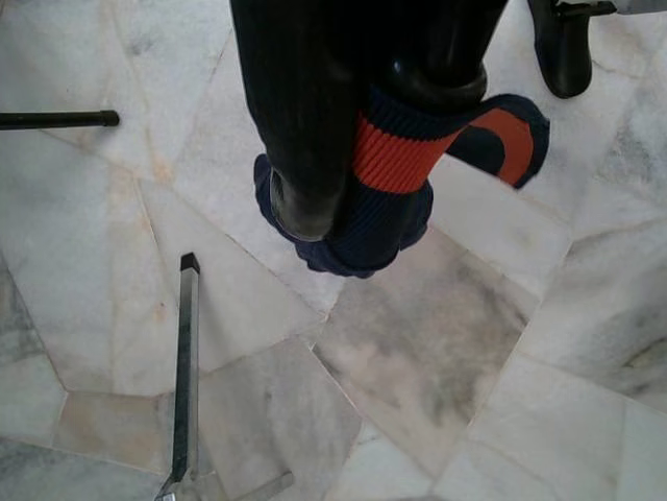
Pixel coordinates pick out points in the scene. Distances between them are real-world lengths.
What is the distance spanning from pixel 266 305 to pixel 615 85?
0.626m

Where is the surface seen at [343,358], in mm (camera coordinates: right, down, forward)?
(20, 167, 686)

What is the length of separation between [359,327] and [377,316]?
35 millimetres

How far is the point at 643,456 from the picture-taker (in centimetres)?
71.6

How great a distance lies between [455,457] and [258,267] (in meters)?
0.468

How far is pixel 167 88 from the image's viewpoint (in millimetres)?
623

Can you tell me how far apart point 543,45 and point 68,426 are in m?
0.963

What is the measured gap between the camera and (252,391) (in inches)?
27.30

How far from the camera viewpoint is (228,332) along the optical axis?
0.678 metres

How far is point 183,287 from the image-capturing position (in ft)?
2.004

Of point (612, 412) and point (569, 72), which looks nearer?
point (569, 72)

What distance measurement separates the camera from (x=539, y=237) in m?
0.652

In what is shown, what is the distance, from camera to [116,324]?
2.231 ft

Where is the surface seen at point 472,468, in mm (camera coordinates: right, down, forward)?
(245, 367, 719)

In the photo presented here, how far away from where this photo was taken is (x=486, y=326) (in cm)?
67.7

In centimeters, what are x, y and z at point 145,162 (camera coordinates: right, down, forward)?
(-28.4, -14.4, 63.9)

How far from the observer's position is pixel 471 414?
0.702 meters

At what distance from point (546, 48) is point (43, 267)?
83.4 cm

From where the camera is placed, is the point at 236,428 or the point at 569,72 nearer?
the point at 569,72

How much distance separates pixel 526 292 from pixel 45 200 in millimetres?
772
